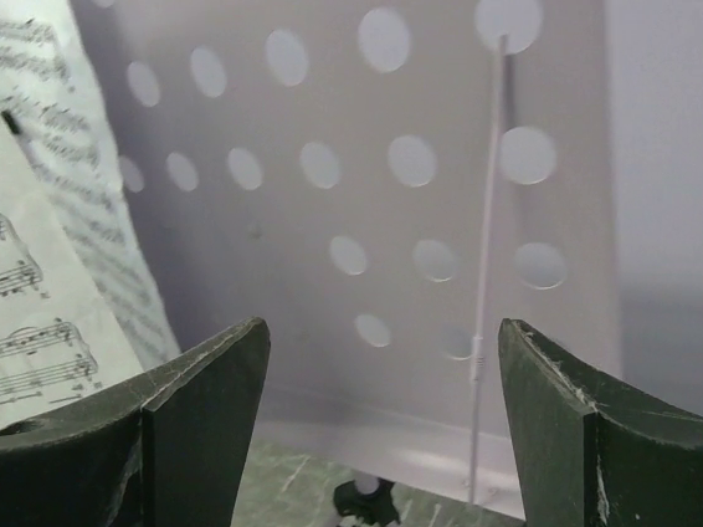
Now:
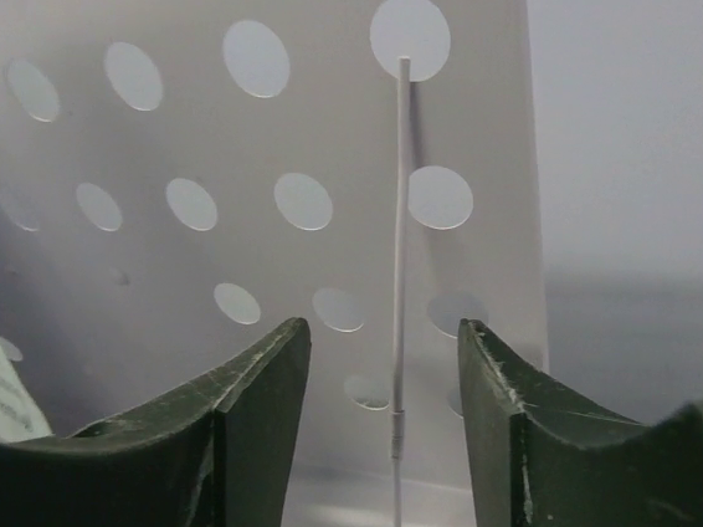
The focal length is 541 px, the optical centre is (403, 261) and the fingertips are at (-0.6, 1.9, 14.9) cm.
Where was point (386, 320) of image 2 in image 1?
[474, 271]
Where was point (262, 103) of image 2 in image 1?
[385, 76]
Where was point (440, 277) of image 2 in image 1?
[525, 232]
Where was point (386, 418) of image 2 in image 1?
[469, 367]
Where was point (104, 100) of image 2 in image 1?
[261, 77]
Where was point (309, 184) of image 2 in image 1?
[418, 146]
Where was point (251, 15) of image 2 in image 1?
[383, 3]
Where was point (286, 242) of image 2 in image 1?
[394, 198]
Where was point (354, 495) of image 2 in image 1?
[432, 441]
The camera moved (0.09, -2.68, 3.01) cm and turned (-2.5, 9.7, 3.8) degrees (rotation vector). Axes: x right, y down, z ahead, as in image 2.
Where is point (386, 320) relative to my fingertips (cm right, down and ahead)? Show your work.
Match in image 1: (474, 271)
Lens distortion: small
Without the rotation = (474, 271) rotated by (2.5, -9.7, -3.8) degrees = (382, 246)
Disparity in y = 246 − 320 = -74 px
Pixels from centre = 246 − 261 = -15 px
Depth = (focal length × move down − pixels from centre × move ahead) ÷ disparity = (541 × (-2.68) − (-15) × 3.01) ÷ (-74) = (-1449.88 − (-45.15)) ÷ (-74) = -1404.73 ÷ (-74) = 19.0 cm
Right of the camera = (x − centre x) × depth ÷ focal length = (386 − 403) × 19.0 ÷ 541 = -0.6 cm
Down from the camera = (y − centre y) × depth ÷ focal length = (320 − 261) × 19.0 ÷ 541 = 2.1 cm
Offset = (right, down, depth) − fingertips = (-0.6, 2.1, 19.0) − (-0.6, 1.9, 14.9) = (0.0, 0.2, 4.1) cm
Would the fingertips close on that exact spot? no
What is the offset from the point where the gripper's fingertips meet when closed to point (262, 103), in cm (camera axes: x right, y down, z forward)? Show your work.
Match in image 1: (385, 76)
Lens distortion: small
Without the rotation = (385, 76) rotated by (2.5, -9.7, -3.8) degrees = (277, 49)
Disparity in y = 49 − 103 = -54 px
Pixels from centre = 49 − 261 = -212 px
Depth = (focal length × move down − pixels from centre × move ahead) ÷ disparity = (541 × (-2.68) − (-212) × 3.01) ÷ (-54) = (-1449.88 − (-638.12)) ÷ (-54) = -811.76 ÷ (-54) = 15.0 cm
Right of the camera = (x − centre x) × depth ÷ focal length = (262 − 403) × 15.0 ÷ 541 = -3.9 cm
Down from the camera = (y − centre y) × depth ÷ focal length = (103 − 261) × 15.0 ÷ 541 = -4.4 cm
Offset = (right, down, depth) − fingertips = (-3.9, -4.4, 15.0) − (-0.6, 1.9, 14.9) = (-3.3, -6.3, 0.1) cm
Would the fingertips close on that exact spot? no
